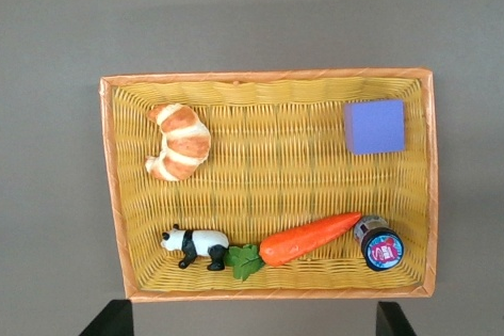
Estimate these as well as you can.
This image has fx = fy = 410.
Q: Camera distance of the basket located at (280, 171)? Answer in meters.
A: It's roughly 0.558 meters from the lens.
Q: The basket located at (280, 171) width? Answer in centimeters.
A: 27.8 centimeters
